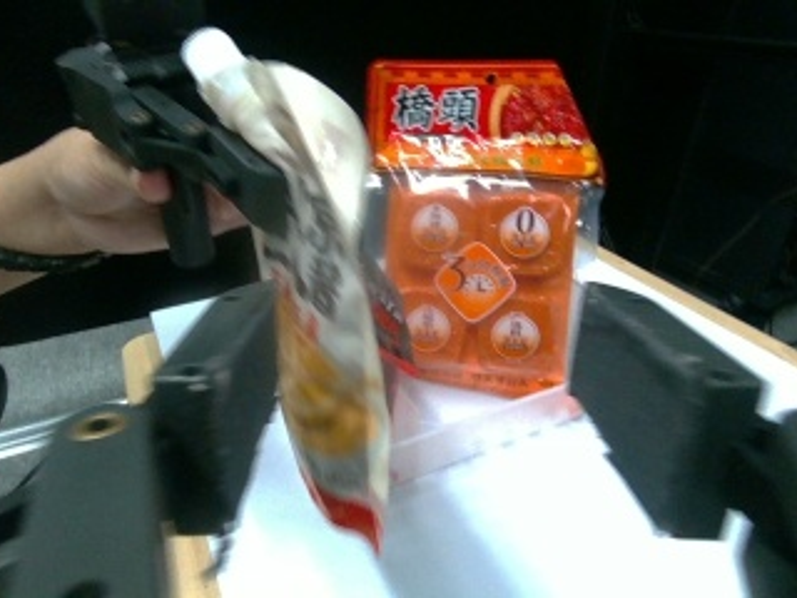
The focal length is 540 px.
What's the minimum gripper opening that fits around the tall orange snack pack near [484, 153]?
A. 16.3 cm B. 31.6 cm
A. 16.3 cm
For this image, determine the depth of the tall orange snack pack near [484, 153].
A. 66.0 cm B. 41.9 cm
B. 41.9 cm
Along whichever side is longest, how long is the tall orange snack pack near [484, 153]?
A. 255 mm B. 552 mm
A. 255 mm
